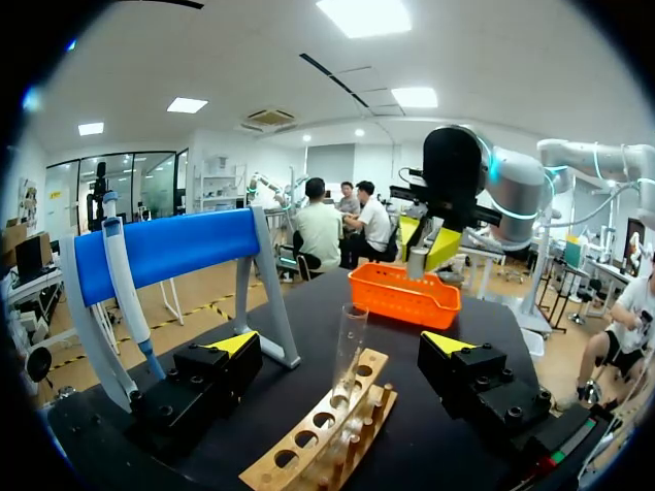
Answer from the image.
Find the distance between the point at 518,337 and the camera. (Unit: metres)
0.367m

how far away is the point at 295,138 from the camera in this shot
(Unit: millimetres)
5198mm

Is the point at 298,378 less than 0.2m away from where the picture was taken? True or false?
false

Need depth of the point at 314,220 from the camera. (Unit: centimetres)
176.4cm

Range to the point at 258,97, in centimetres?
272.8cm

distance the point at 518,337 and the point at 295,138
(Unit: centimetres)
585.6cm

